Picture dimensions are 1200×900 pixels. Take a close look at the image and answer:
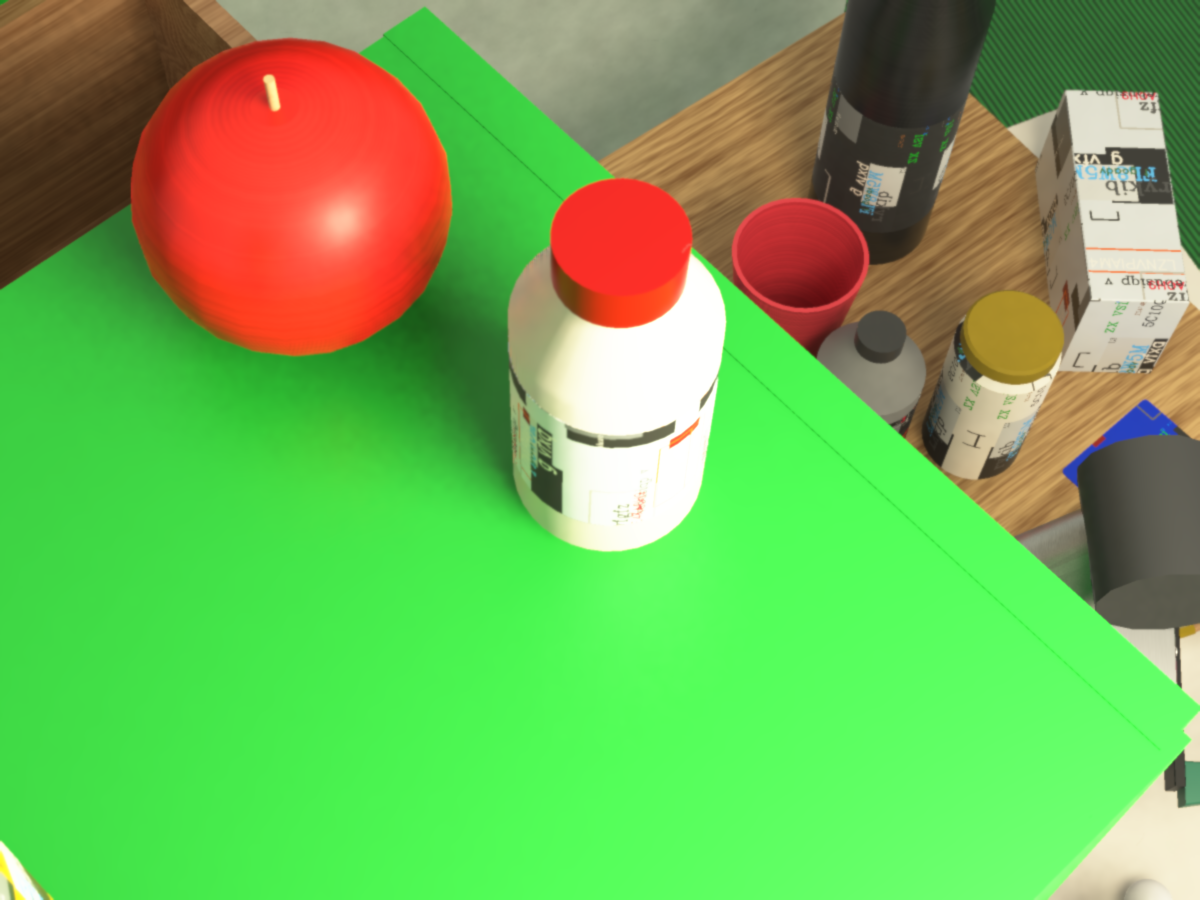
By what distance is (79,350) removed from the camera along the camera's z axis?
1.642 feet

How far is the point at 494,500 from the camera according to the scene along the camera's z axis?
483mm

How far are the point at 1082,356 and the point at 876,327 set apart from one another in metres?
0.209

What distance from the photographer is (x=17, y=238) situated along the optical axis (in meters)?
0.689

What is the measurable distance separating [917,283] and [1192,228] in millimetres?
1129

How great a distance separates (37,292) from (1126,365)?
924 mm

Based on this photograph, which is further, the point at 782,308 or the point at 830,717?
the point at 782,308

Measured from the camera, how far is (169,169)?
44.9cm

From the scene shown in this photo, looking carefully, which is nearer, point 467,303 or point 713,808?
point 713,808

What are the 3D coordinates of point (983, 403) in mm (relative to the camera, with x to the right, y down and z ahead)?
(236, -29, 1156)

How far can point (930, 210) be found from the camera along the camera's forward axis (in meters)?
1.302

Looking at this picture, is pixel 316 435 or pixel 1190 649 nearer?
pixel 316 435

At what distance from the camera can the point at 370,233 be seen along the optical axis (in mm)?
450

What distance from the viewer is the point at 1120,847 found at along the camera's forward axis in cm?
113.1

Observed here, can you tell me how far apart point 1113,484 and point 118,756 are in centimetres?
48.8

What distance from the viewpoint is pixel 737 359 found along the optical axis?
0.504 meters

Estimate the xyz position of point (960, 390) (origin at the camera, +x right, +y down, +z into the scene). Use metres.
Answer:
(0.223, -0.037, 1.163)
